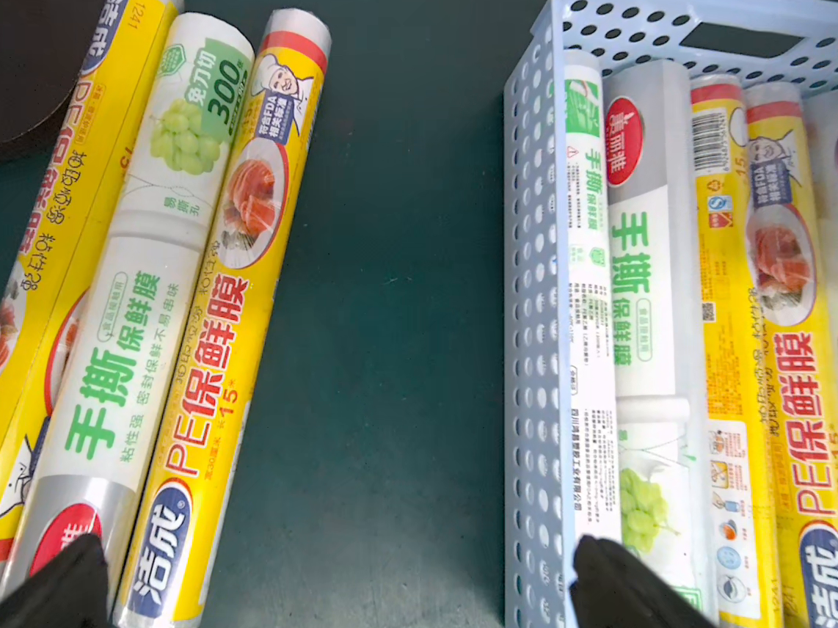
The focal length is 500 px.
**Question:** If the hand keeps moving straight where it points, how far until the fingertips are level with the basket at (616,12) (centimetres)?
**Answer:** 24.2

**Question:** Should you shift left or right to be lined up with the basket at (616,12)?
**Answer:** right

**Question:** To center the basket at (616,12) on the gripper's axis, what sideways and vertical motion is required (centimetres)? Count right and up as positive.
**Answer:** 14.7, 9.2

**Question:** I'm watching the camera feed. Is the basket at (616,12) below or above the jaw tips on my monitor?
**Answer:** above

